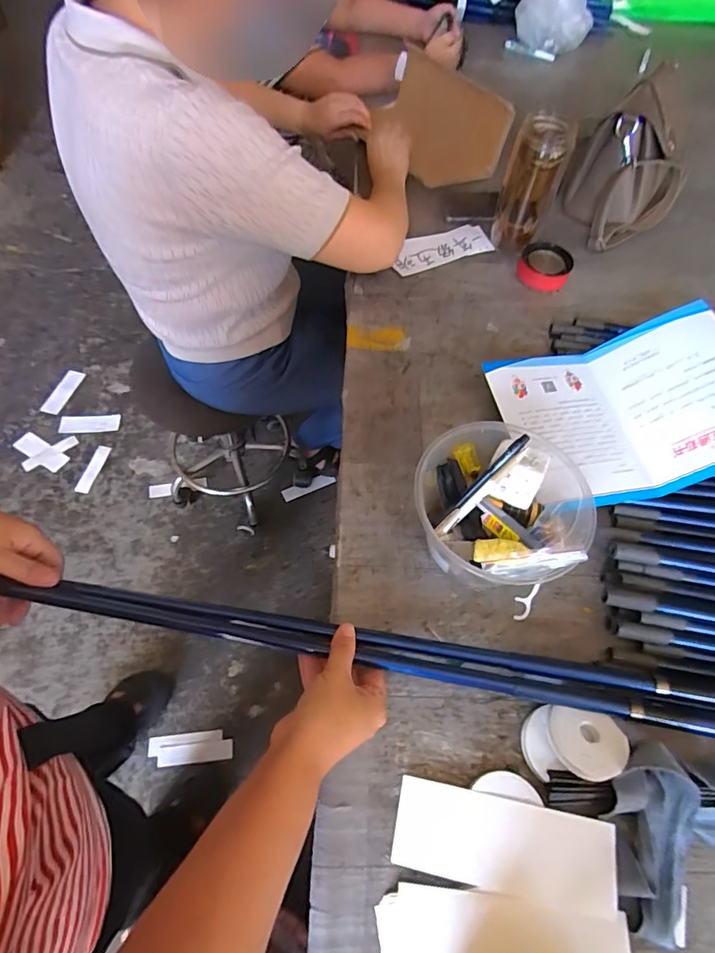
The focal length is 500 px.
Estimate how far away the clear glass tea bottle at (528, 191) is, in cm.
72.5
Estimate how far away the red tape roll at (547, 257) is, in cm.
74.5
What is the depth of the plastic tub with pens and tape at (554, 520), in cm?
50.7
